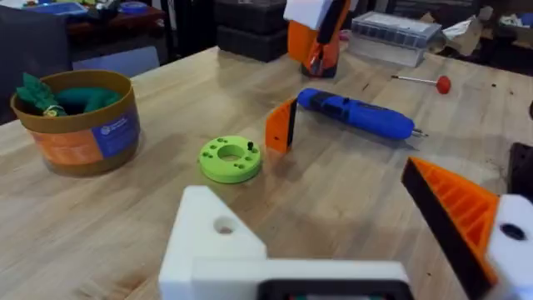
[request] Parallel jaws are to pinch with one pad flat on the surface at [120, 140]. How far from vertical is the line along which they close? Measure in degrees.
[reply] 83
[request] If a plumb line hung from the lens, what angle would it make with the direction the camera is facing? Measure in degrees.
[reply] 53
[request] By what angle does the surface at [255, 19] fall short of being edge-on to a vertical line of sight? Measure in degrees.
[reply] 4
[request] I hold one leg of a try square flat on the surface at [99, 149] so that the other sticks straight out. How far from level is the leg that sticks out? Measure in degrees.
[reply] 6
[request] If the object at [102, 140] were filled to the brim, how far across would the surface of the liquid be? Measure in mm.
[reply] 129
